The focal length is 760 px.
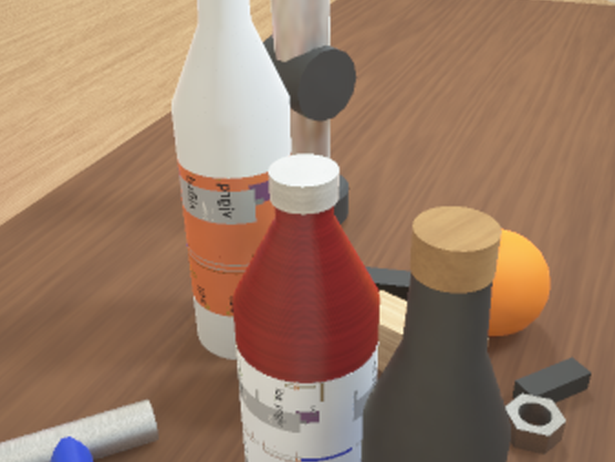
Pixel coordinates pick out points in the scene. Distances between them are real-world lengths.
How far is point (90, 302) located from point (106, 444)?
178 millimetres

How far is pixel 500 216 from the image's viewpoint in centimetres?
72.1

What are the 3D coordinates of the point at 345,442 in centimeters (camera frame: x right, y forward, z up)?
(1.9, 36.8, -10.3)

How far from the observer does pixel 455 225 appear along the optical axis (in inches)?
10.52

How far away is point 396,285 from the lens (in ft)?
1.982

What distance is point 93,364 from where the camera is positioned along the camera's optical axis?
55.0 cm

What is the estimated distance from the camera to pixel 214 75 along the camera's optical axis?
0.451 metres

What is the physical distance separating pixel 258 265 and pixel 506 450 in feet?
0.420

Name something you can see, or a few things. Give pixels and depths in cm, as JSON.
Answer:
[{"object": "bottle", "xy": [225, 126], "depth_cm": 45.5}, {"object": "block", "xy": [555, 380], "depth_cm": 51.1}]

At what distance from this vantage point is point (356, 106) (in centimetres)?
95.1

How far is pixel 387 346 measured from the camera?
526 mm

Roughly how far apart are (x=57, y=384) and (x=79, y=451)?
9.6cm

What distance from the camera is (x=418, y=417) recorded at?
0.942ft

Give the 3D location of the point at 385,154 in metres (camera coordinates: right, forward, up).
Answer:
(0.085, 0.837, 0.084)
